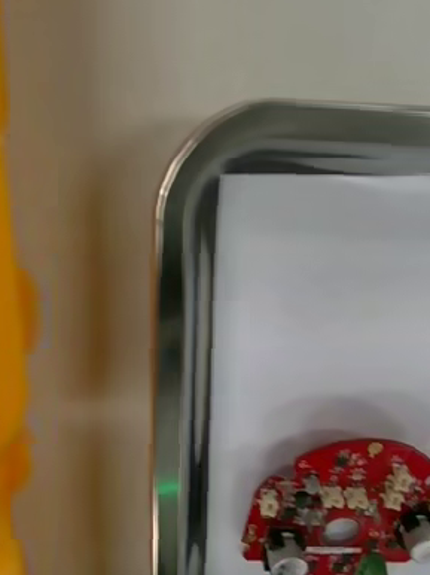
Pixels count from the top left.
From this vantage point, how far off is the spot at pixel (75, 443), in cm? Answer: 23.9 cm
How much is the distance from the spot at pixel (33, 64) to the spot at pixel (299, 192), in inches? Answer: 4.1 in
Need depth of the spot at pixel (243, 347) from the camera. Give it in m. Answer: 0.235 m
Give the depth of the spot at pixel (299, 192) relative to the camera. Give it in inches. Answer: 8.8 in
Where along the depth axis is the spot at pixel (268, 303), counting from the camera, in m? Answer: 0.232 m
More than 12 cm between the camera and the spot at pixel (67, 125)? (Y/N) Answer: Y
